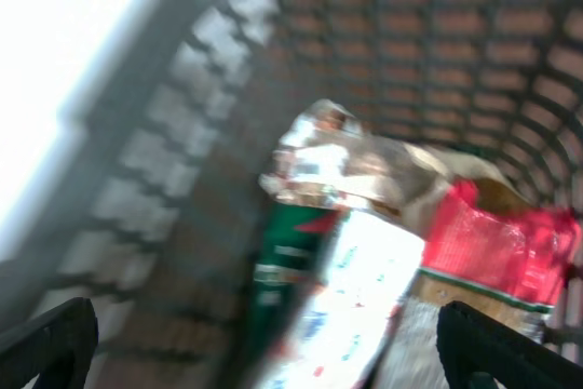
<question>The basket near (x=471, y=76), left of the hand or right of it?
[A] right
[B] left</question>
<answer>[A]</answer>
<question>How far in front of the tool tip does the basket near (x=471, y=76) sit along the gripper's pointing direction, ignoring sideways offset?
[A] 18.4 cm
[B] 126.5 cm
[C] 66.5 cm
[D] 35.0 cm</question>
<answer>[A]</answer>
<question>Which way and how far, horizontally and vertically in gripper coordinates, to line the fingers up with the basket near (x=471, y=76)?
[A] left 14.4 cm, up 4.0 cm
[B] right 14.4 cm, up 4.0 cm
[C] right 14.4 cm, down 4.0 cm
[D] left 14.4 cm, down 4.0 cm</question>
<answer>[B]</answer>
